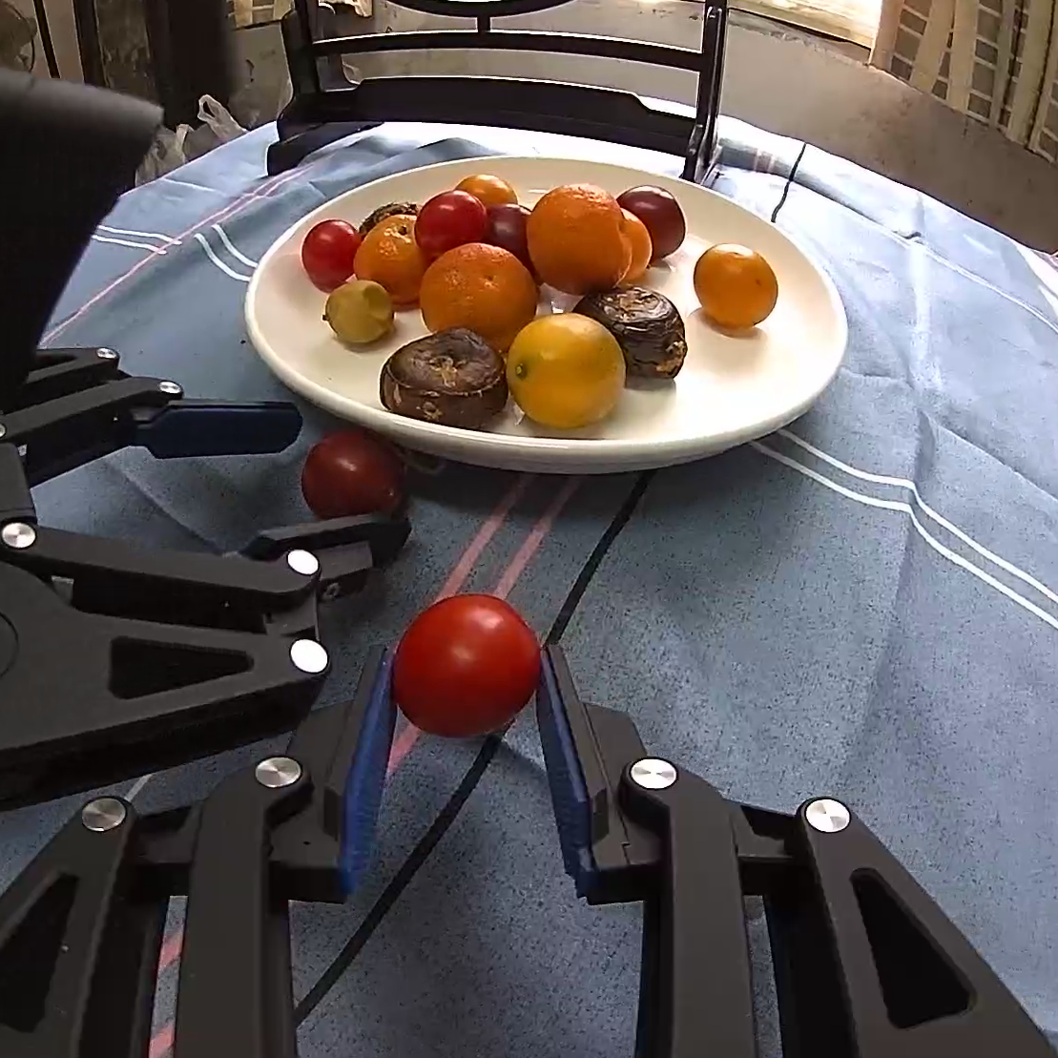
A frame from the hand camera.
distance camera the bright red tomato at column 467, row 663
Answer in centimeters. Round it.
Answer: Close to 11 cm.
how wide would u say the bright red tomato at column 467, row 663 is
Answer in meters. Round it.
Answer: I'd say 0.03 m.
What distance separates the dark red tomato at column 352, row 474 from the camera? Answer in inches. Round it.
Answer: Roughly 7 in.
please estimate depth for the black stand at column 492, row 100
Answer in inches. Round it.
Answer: The depth is 15 in.
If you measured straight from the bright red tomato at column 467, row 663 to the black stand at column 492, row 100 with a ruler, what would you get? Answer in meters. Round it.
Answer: roughly 0.43 m
